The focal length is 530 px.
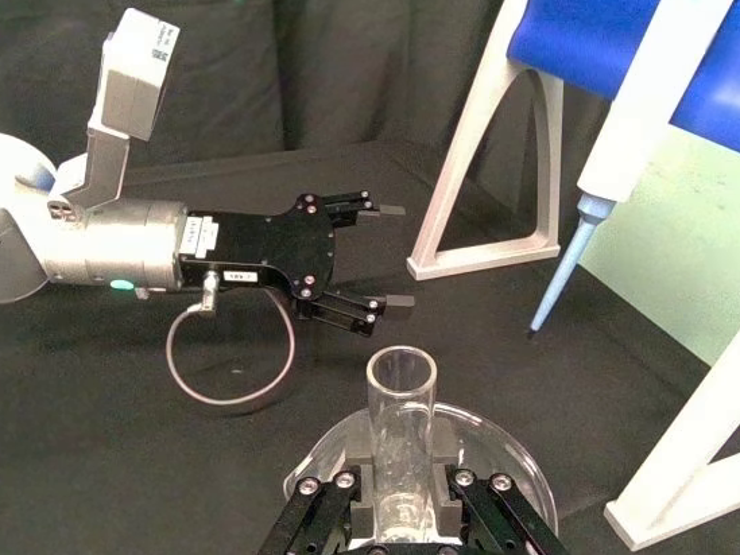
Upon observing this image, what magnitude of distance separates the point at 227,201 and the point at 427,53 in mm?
348

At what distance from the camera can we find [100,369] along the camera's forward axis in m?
0.40

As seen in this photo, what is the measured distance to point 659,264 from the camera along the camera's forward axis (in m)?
0.80

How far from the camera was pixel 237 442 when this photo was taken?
1.146 feet

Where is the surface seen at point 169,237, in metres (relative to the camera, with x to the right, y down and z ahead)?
(-0.122, -0.024, 0.319)

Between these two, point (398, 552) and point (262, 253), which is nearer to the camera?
point (398, 552)

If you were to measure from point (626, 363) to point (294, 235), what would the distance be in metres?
0.29

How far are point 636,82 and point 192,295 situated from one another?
0.38m

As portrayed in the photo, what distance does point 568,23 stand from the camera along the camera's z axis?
0.36m

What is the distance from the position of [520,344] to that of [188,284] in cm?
27.2

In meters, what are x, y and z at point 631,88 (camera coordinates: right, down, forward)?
(0.135, -0.098, 0.274)

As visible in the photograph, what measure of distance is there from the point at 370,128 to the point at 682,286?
510 millimetres

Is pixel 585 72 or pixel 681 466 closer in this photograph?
pixel 681 466

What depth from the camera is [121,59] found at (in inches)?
8.44

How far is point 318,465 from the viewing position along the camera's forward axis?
0.590 feet

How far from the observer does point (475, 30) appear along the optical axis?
0.72 metres

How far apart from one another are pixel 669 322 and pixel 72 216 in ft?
2.68

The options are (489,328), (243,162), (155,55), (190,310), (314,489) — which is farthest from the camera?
(243,162)

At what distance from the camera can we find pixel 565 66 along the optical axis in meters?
0.36

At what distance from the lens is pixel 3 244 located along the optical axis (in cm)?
30.0

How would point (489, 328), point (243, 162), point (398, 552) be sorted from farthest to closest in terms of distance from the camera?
point (243, 162)
point (489, 328)
point (398, 552)

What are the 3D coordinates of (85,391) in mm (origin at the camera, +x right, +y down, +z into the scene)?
(-205, 82, 377)

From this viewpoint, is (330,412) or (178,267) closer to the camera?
(178,267)
